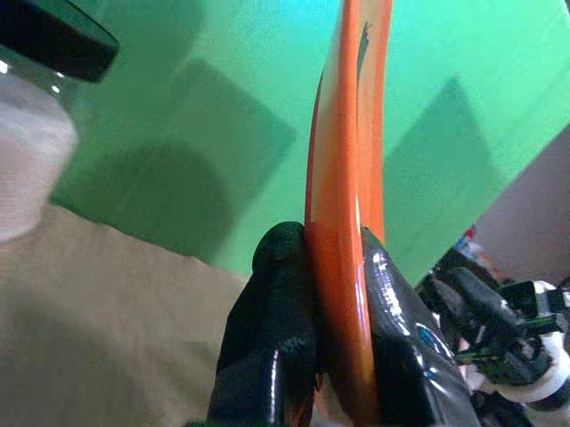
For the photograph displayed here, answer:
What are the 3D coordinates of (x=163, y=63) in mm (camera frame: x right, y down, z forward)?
(-106, -129, 310)

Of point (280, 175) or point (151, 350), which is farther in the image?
point (280, 175)

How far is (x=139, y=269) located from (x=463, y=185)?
453mm

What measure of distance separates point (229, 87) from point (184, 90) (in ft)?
0.134

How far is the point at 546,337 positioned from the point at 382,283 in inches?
12.62

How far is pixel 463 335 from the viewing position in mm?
320

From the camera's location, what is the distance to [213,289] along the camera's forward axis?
1.328ft

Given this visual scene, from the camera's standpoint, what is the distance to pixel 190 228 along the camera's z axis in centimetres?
41.0

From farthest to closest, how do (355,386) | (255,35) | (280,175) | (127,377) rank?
(280,175)
(255,35)
(127,377)
(355,386)

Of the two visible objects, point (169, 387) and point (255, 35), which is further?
point (255, 35)

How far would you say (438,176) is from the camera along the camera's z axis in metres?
0.506

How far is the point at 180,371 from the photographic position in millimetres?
278

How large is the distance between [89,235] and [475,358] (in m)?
0.368

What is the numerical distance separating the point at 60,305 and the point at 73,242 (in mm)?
79

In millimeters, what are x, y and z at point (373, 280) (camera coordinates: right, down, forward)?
(15, 12, 63)

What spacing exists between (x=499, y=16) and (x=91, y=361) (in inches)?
20.33

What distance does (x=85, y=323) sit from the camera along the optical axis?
0.259 meters

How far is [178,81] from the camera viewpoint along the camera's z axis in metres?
0.322

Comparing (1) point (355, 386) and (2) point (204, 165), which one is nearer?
(1) point (355, 386)

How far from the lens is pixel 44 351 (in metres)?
0.223

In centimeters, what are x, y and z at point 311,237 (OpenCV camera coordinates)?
(0.5, 0.5, 7.5)

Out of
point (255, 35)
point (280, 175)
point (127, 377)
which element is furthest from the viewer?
point (280, 175)

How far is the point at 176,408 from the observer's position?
249 mm
